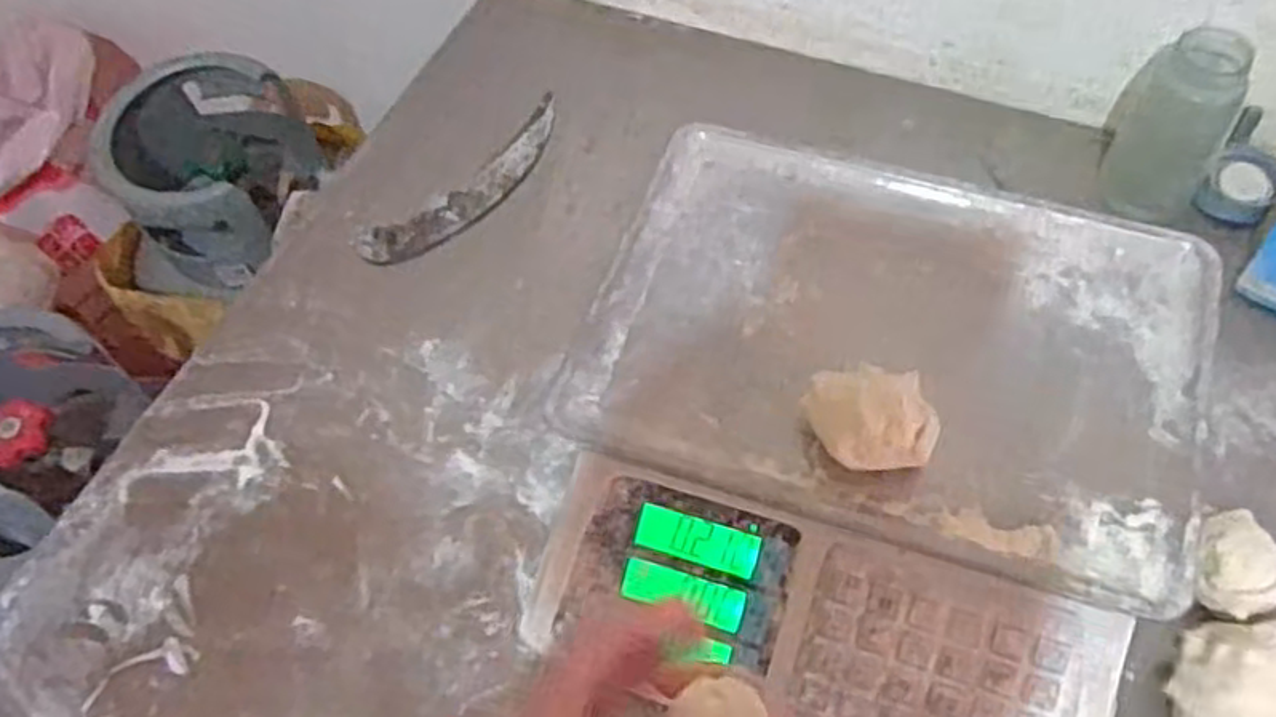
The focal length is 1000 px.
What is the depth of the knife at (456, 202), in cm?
79.6
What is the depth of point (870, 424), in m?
0.514
